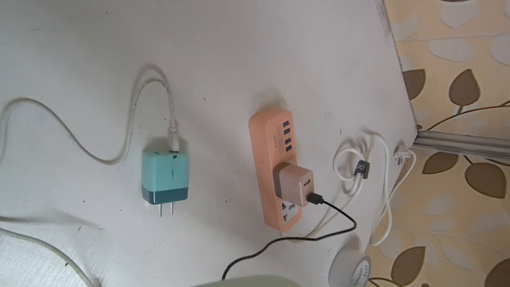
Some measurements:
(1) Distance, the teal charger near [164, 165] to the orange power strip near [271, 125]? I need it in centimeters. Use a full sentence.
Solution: The distance separating the teal charger near [164, 165] and the orange power strip near [271, 125] is roughly 14.0 centimeters.
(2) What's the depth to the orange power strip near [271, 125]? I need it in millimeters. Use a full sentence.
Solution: The orange power strip near [271, 125] is at a depth of 321 millimeters.
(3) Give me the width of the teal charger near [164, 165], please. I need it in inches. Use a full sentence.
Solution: Width-wise, the teal charger near [164, 165] comes in at 1.7 inches.
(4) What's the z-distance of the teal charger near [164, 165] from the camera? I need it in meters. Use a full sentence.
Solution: Measured from the camera, the teal charger near [164, 165] is 0.250 meters away.
